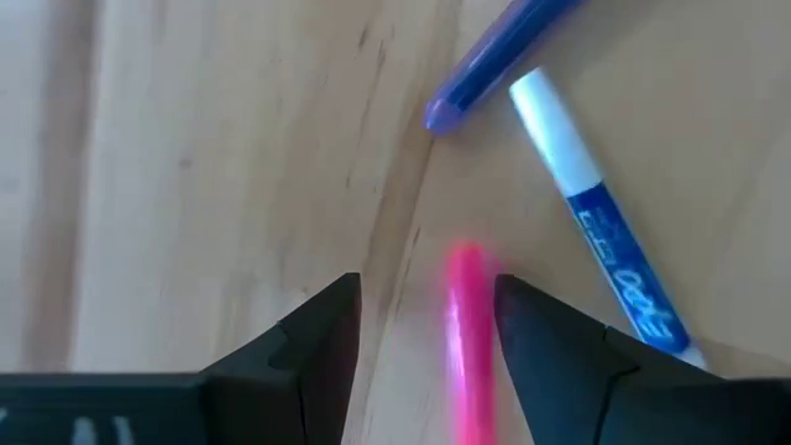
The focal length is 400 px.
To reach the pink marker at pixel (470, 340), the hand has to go right.
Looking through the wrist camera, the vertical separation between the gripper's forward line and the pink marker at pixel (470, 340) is 1.4 cm down.
